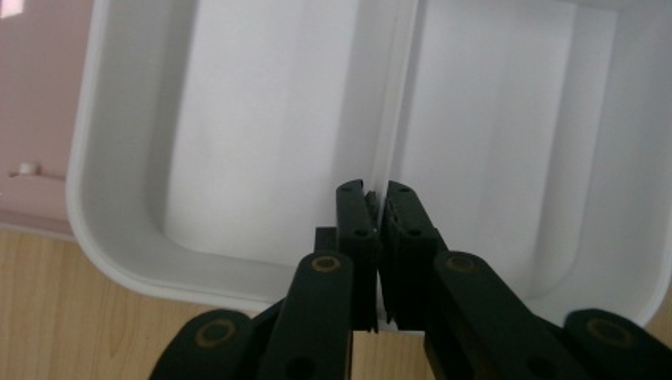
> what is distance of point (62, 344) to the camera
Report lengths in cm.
About 25.9 cm.
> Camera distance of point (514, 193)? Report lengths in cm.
About 18.2 cm.
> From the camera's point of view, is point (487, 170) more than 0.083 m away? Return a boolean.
True
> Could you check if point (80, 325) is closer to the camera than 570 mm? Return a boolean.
True
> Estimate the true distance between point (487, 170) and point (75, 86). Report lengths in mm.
About 226 mm.
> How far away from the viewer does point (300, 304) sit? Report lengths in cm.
About 6.0 cm.
